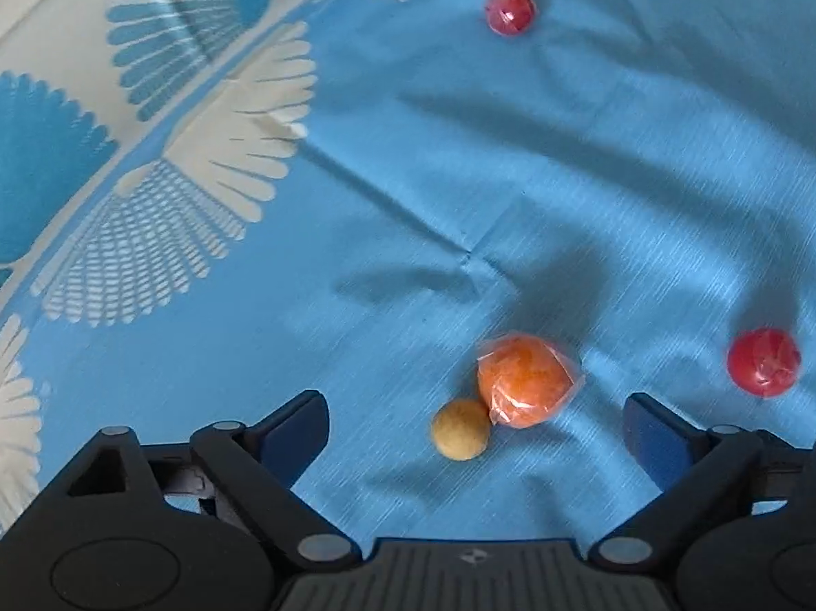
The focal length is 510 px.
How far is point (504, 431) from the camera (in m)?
0.203
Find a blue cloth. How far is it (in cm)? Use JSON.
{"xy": [631, 159], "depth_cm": 24.0}
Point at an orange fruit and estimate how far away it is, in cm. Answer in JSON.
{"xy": [522, 379], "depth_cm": 18.5}
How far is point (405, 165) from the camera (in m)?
0.256
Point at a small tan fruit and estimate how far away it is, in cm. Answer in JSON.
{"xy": [461, 429], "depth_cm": 19.1}
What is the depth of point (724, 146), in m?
0.232
